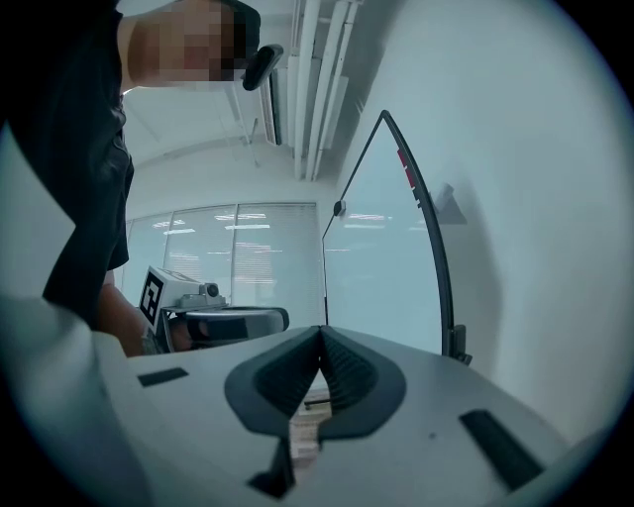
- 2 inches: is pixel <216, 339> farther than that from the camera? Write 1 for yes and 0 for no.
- 1
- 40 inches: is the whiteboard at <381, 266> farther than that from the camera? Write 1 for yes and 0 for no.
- 0
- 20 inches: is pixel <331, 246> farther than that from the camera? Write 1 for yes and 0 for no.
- 1
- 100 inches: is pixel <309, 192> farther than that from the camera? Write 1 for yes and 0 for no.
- 0
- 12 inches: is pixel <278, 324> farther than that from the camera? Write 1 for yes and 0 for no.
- 0
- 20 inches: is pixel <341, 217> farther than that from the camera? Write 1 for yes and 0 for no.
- 1
